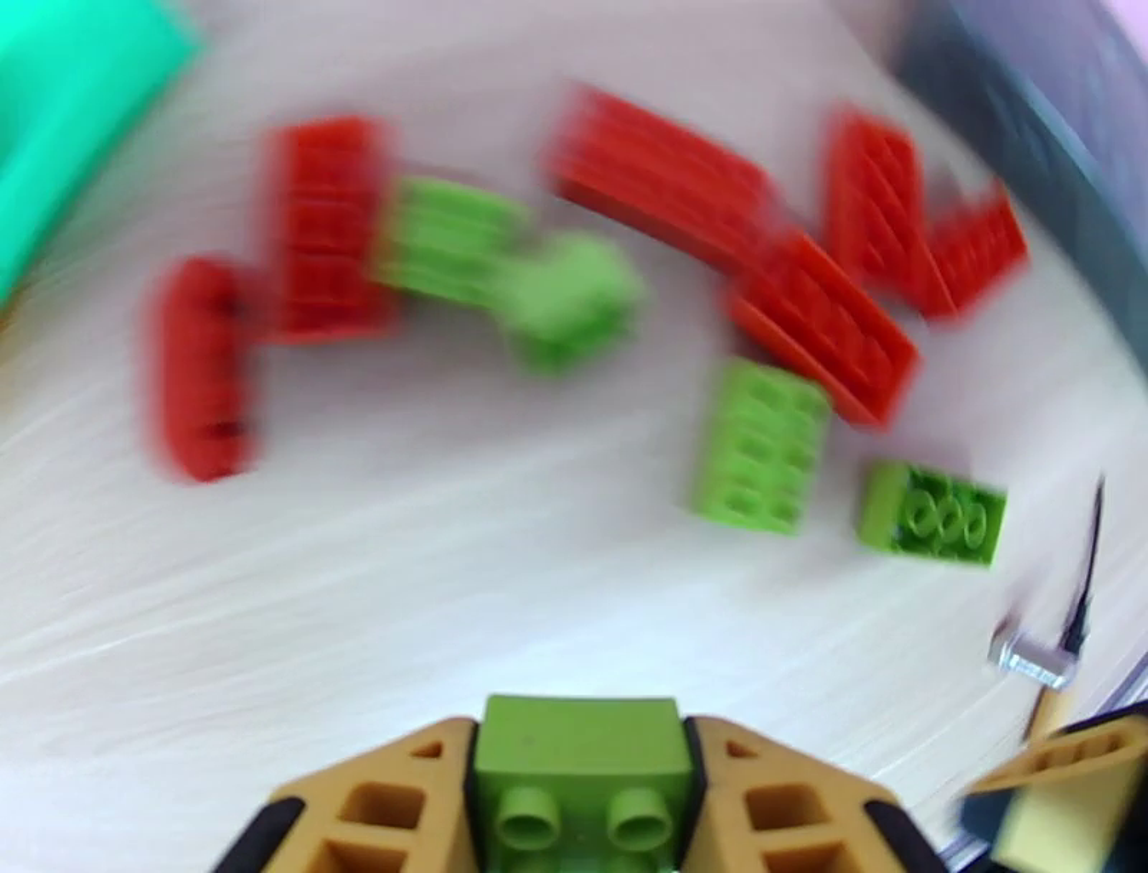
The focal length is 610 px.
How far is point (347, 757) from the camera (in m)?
0.180
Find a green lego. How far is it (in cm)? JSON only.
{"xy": [771, 419], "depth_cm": 17.1}
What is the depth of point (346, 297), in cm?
14.8
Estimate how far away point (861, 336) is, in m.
0.172
